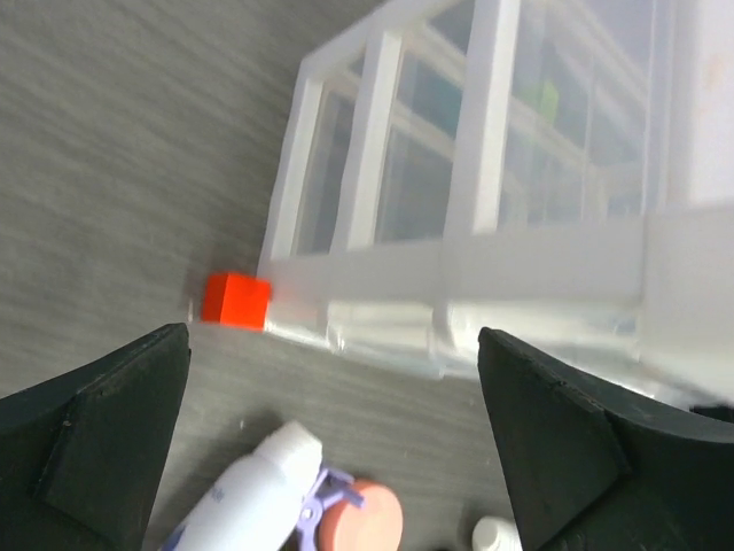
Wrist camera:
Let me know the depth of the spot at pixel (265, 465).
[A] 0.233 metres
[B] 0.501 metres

A

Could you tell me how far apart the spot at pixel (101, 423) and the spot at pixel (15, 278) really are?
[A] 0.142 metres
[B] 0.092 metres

A

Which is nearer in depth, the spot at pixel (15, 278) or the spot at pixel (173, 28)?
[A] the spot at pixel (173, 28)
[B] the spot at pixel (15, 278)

B

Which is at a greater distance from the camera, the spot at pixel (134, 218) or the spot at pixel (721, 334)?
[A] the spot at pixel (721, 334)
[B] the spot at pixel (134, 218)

B

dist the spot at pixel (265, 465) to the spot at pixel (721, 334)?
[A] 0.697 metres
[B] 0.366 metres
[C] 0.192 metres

C

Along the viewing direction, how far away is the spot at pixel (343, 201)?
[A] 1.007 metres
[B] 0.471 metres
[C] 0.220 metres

C

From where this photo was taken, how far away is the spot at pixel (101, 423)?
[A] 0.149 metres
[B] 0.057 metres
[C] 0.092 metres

C

